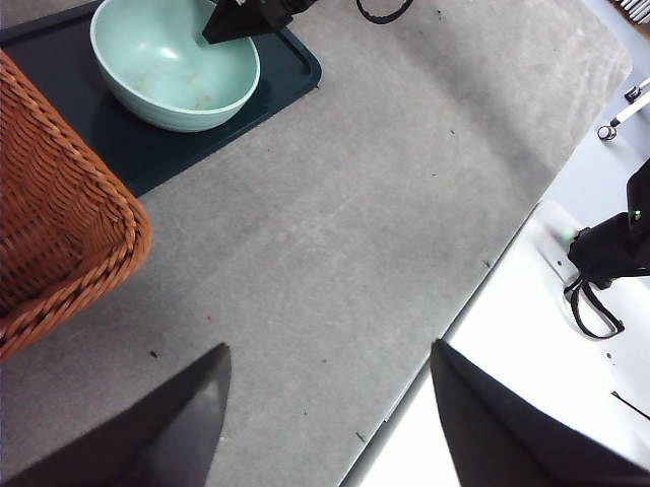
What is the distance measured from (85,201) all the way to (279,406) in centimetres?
18.7

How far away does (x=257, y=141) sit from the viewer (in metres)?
0.41

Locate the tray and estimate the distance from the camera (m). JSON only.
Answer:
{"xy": [152, 148], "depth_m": 0.366}

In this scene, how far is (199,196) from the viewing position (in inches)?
14.49

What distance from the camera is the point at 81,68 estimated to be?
0.37 meters

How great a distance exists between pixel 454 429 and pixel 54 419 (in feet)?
0.86

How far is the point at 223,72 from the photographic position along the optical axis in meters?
0.39

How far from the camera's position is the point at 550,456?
0.235 ft

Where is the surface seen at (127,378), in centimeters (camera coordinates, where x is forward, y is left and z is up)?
(29.6, 13.1, -8.6)

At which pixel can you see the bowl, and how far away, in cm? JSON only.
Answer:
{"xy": [178, 67], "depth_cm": 40.1}

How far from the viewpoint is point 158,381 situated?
0.30m

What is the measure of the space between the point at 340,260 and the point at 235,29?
206 mm

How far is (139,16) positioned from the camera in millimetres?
366

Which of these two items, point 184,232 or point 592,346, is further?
point 592,346

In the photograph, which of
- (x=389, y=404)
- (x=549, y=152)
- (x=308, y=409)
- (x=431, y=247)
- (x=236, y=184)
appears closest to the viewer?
(x=308, y=409)

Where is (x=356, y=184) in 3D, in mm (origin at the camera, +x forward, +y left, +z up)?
(439, -23, 57)

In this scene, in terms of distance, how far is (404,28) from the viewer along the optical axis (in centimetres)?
57.1

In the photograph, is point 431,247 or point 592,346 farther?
point 592,346

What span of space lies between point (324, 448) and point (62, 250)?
0.731 feet
